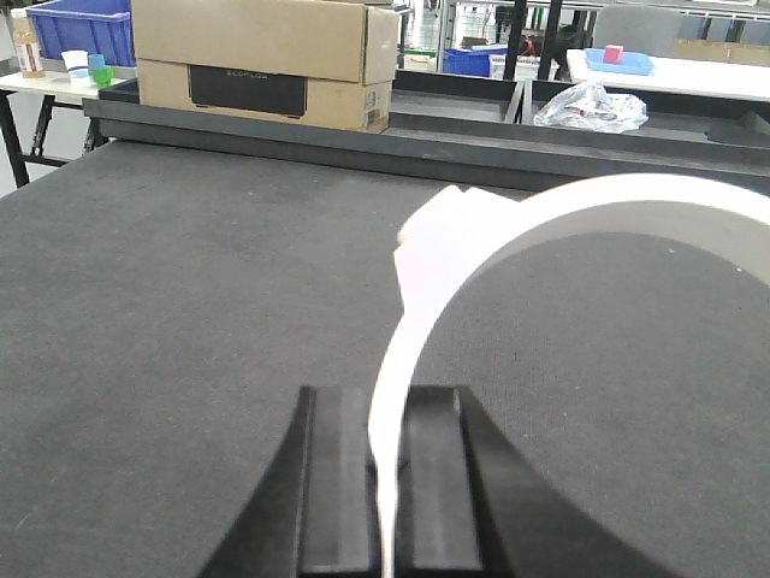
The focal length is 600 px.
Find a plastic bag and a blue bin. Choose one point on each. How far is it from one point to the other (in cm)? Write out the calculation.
Plastic bag: at (590, 106), depth: about 170.9 cm
Blue bin: at (78, 23), depth: about 179.4 cm
Offset across the image: about 151.6 cm
Depth offset = 179.4 - 170.9 = 8.5 cm
Straight-line distance = sqrt(offset across the image^2 + depth offset^2) = sqrt(151.6^2 + 8.5^2) = 151.8 cm
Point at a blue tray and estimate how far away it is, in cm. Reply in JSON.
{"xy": [620, 59], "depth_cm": 229.1}
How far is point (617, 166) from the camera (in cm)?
103.5
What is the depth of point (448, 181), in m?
1.116
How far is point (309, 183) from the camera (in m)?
1.089
